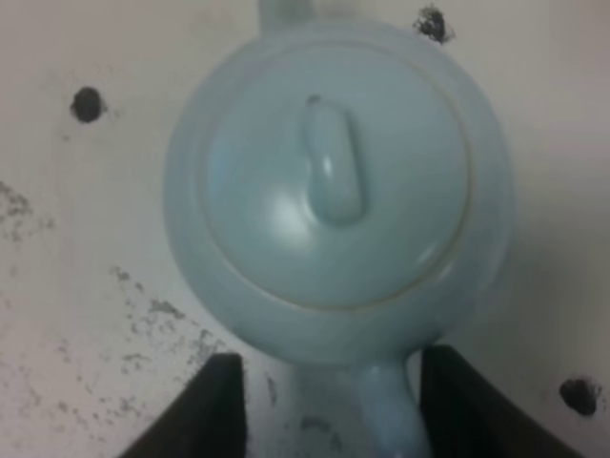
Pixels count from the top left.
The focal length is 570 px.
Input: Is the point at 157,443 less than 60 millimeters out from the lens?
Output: no
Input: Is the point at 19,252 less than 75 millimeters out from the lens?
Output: no
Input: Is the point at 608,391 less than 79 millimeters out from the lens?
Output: no
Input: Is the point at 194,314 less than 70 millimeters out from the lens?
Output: no
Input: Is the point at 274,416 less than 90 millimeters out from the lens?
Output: no
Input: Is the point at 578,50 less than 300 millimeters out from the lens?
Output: yes
